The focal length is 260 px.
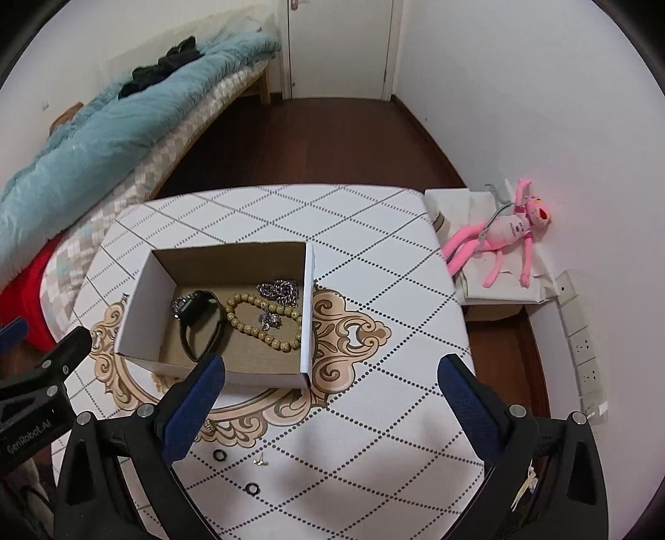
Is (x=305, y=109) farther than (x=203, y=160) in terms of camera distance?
Yes

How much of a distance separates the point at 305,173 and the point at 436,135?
2.615 ft

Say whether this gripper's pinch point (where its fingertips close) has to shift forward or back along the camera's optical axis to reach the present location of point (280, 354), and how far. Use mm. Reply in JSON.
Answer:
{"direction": "forward", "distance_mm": 111}

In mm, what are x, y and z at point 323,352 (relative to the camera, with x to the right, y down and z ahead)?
(-8, 69, 245)

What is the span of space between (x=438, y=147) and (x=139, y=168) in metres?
1.383

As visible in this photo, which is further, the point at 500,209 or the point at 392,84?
the point at 392,84

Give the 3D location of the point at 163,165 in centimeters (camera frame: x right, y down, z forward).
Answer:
(-42.0, -29.2, 49.2)

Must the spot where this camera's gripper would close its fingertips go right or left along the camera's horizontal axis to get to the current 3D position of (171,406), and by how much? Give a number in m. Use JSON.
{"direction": "left", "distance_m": 0.053}

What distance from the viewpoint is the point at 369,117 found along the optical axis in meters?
1.542

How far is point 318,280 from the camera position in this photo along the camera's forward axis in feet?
0.946

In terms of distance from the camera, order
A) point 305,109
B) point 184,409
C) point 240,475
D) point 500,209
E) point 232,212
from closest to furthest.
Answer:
point 184,409 < point 240,475 < point 232,212 < point 500,209 < point 305,109

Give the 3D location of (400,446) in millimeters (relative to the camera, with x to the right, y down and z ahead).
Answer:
(64, 152, 195)

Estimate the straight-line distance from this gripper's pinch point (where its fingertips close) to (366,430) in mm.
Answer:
128

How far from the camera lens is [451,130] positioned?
1029 mm

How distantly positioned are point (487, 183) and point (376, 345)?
0.934 meters

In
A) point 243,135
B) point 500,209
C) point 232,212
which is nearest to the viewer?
point 232,212

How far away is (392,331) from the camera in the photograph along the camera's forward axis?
0.846 ft

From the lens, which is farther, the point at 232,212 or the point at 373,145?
the point at 373,145

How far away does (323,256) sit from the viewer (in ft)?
1.006

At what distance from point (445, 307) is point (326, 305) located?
0.446ft

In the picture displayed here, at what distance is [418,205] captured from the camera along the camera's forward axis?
36.3 cm

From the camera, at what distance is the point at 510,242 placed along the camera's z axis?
0.609 meters

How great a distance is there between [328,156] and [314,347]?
1.197 m

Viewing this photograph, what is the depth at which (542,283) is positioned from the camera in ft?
1.836

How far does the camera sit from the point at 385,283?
0.946 ft

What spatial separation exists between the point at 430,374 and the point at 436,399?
27mm

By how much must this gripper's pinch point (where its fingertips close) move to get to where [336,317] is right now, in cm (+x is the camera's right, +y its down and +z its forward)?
(0.5, 0.0, 13.6)
